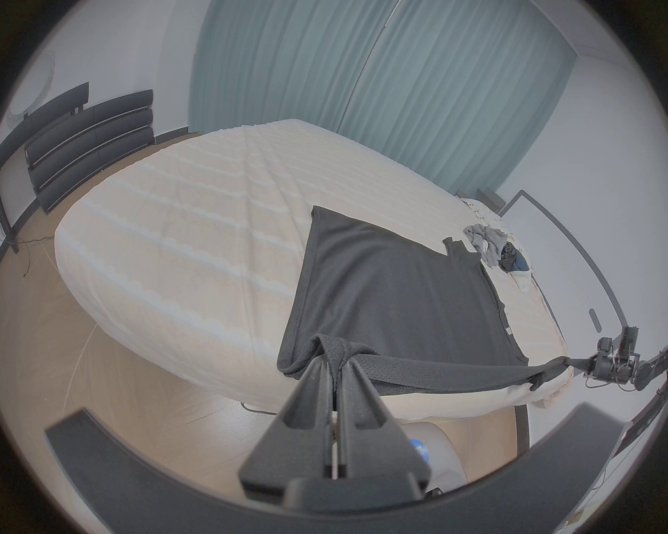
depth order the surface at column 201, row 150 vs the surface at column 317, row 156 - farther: The surface at column 317, row 156.
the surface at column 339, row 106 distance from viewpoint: 1178 millimeters.
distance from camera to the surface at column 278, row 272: 238 millimeters.
